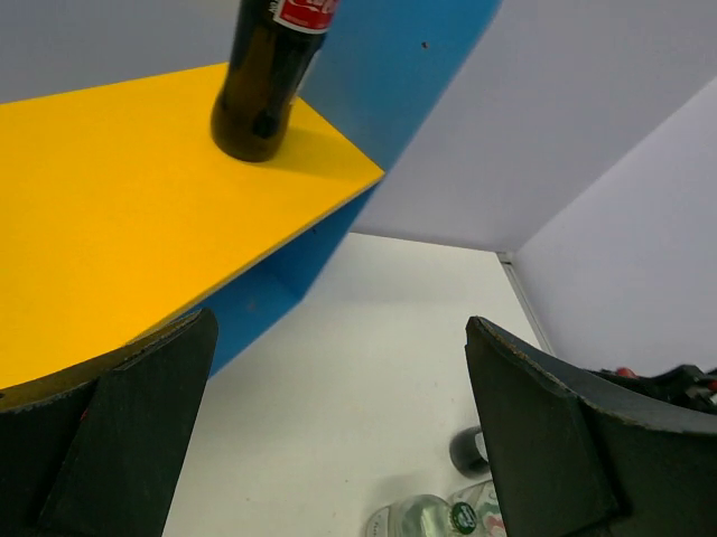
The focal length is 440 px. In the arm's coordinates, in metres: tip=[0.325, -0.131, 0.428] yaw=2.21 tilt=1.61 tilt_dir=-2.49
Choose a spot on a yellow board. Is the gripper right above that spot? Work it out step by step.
Yellow board: at (130, 218)
Where the gripper would land: below the image
Offset right in the image ≈ -0.101 m
Offset up in the image ≈ 0.139 m
Image right, in the arm's axes = (cos(yaw), sin(yaw)) = (cos(2.21), sin(2.21)) = (-0.597, 0.803)
Image up, in the arm's axes = (-sin(yaw), cos(yaw)) = (-0.803, -0.597)
Move = offset right × image right + offset up × image up = -0.101 × (-0.597, 0.803) + 0.139 × (-0.803, -0.597) = (-0.051, -0.164) m
New position = tip + move = (0.325, -0.131) + (-0.051, -0.164) = (0.274, -0.295) m
Distance to move = √((-0.051)² + (-0.164)²) = 0.172 m
Lined up (within 0.02 m)? 0.172 ≥ 0.02, so no
